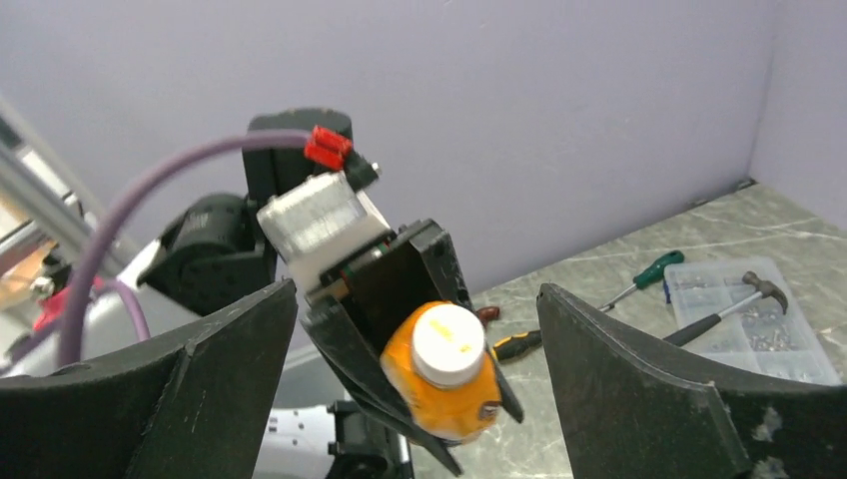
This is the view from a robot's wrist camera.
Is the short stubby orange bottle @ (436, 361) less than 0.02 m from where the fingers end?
No
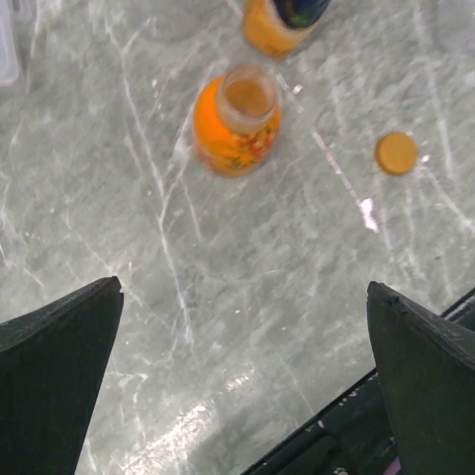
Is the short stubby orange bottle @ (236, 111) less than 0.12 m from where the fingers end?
No
